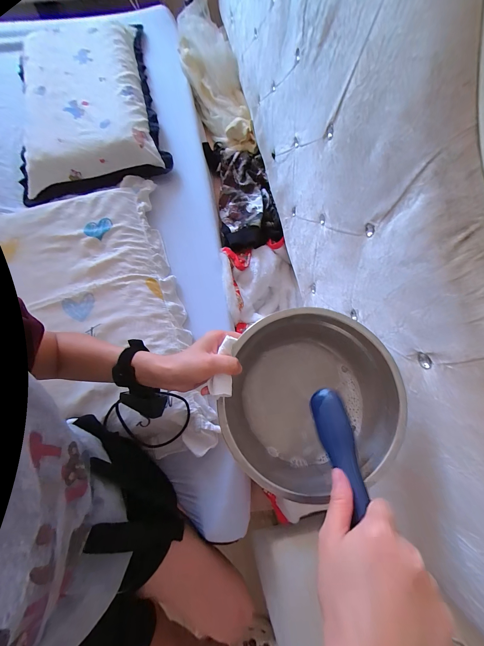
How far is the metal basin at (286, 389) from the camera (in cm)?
33.5
